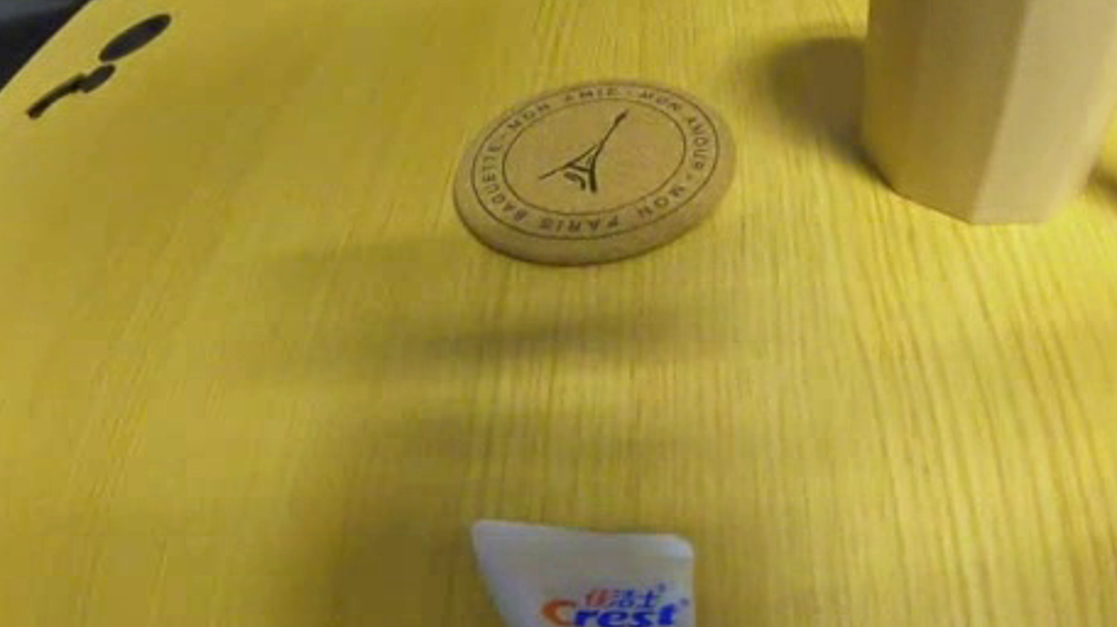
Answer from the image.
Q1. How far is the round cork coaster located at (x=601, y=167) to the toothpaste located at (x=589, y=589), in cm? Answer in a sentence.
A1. As the crow flies, the round cork coaster located at (x=601, y=167) to the toothpaste located at (x=589, y=589) is 15.6 cm.

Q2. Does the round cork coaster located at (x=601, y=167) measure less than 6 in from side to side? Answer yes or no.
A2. yes

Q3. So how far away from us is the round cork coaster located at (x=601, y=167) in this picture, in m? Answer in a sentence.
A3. Looking through the camera, the round cork coaster located at (x=601, y=167) is about 0.243 m away.

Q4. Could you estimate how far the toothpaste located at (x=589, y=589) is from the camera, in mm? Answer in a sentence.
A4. From where the picture was taken, the toothpaste located at (x=589, y=589) is about 148 mm away.

